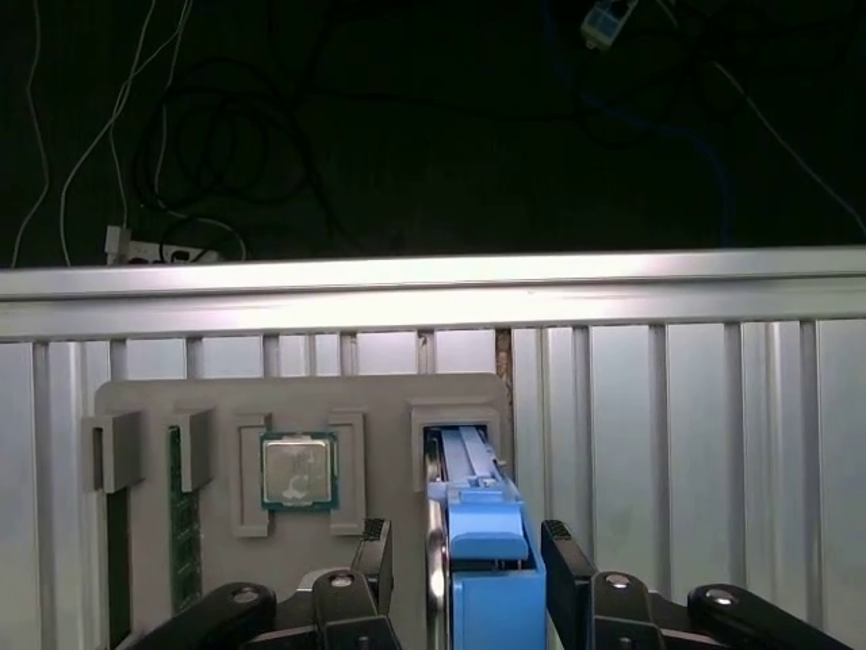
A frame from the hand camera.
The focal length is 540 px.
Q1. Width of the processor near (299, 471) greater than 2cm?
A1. yes

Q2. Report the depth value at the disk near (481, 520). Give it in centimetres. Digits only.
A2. 12.8

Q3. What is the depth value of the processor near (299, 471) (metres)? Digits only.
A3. 0.255

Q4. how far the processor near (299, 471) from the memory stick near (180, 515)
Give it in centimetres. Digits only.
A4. 5.8

